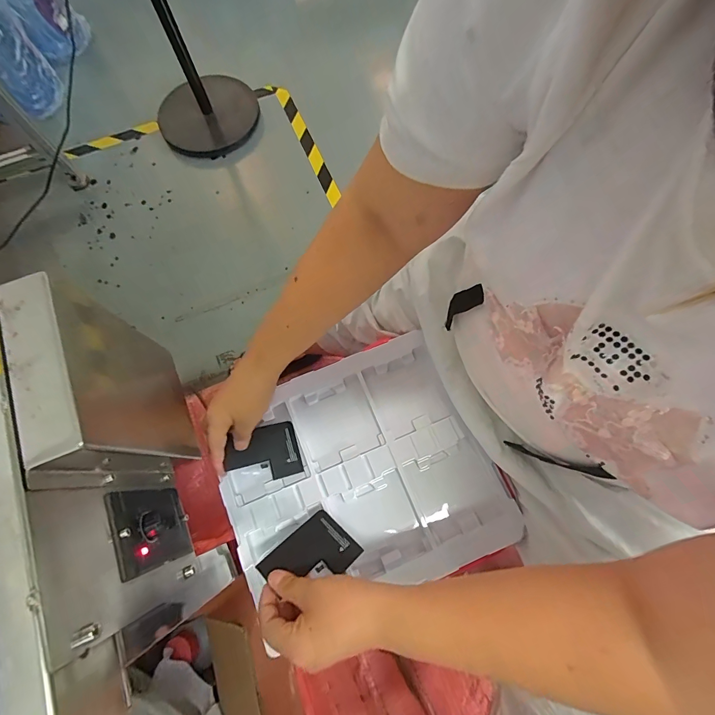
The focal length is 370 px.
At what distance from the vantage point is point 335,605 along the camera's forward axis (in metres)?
0.308

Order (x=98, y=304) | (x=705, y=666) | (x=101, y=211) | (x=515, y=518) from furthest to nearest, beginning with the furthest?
1. (x=101, y=211)
2. (x=98, y=304)
3. (x=515, y=518)
4. (x=705, y=666)

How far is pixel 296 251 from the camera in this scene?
1.135 meters

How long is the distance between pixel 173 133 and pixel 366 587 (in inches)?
57.35

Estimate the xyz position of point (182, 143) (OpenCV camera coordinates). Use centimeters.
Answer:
(-58.8, -71.8, 125.4)

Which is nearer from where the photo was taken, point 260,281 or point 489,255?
point 489,255

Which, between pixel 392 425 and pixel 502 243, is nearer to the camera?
pixel 502 243

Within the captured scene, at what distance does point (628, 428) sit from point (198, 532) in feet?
2.817

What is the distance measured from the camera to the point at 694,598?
0.686 ft

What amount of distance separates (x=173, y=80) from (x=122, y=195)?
1.140 meters

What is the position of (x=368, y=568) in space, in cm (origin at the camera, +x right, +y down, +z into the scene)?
(1.3, 24.6, 43.5)

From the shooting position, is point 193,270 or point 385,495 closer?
point 385,495

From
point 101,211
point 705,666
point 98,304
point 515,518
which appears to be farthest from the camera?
point 101,211

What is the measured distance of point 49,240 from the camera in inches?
44.03

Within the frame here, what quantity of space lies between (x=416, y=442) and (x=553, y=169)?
34.8cm

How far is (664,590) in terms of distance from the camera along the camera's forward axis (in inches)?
8.62

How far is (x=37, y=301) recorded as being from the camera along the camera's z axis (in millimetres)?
237

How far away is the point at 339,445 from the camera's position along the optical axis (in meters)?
0.473

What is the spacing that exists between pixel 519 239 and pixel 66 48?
6.446 ft

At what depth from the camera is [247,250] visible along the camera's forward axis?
44.80 inches

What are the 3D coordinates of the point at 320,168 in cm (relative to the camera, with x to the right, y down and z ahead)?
(-11.9, -60.6, 119.8)

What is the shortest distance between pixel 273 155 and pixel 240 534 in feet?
3.911

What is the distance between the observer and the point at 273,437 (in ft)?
1.528
